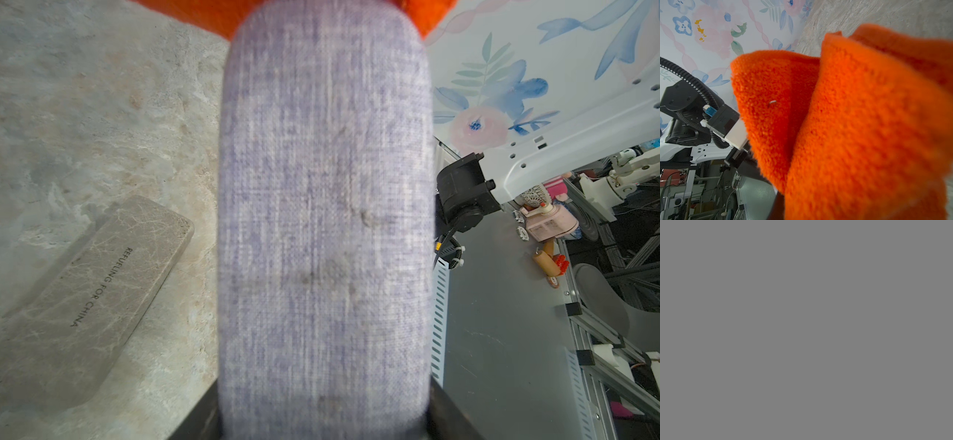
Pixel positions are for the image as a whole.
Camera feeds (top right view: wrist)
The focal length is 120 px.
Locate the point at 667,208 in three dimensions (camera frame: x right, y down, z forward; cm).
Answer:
(-59.6, 39.6, 47.8)

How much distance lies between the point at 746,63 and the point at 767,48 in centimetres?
69.9

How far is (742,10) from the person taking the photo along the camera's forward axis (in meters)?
0.55

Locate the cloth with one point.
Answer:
(866, 123)

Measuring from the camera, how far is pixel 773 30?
655mm

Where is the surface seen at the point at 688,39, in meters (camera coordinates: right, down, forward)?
(-0.492, -0.272, 0.473)

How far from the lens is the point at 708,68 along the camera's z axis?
54.7 centimetres

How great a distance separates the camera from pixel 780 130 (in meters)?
0.06

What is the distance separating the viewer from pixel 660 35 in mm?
423

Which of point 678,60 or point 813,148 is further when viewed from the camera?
point 678,60

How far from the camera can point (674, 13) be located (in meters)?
0.43

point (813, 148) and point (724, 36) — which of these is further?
point (724, 36)

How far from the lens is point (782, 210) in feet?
0.19

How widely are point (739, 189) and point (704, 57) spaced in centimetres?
79.9

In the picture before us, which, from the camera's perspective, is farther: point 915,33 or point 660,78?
point 660,78

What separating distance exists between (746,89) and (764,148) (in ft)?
0.10

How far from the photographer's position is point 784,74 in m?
0.07

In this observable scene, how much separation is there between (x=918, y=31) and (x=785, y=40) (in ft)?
1.94
